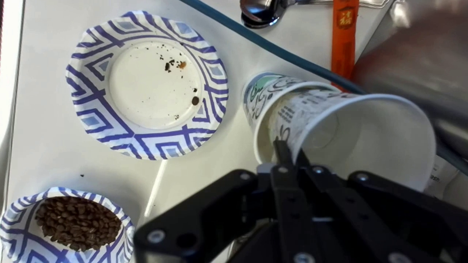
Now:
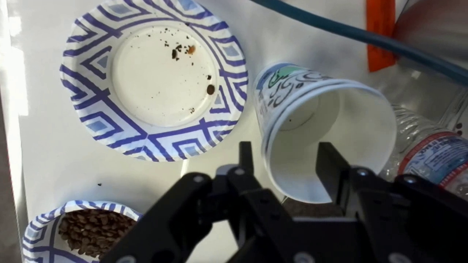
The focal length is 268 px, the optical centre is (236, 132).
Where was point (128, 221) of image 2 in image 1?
[104, 213]
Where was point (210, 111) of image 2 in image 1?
[193, 119]
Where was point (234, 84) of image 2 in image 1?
[216, 98]
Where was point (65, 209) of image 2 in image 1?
[48, 194]
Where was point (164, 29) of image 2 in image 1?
[161, 45]
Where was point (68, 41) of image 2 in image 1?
[77, 45]
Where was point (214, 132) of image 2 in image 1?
[194, 138]
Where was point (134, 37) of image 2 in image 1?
[134, 48]
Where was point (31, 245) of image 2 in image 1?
[8, 226]
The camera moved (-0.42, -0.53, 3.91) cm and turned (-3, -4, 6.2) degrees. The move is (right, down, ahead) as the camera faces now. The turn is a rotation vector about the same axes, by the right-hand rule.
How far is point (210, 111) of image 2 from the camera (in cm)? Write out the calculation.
Match in image 1: (193, 119)
Lens distortion: small
Corrected for the turn = (193, 119) rotated by (3, 4, -6.2) degrees = (210, 109)
Disparity in y = 109 - 111 = -2 px, too small to triangulate
Estimated depth ≈ 27.1 cm
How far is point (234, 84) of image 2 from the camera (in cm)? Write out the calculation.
Match in image 1: (216, 98)
Lens distortion: small
Corrected for the turn = (216, 98) rotated by (3, 4, -6.2) degrees = (230, 85)
Disparity in x = 230 - 234 = -4 px, too small to triangulate
Estimated depth ≈ 23.9 cm
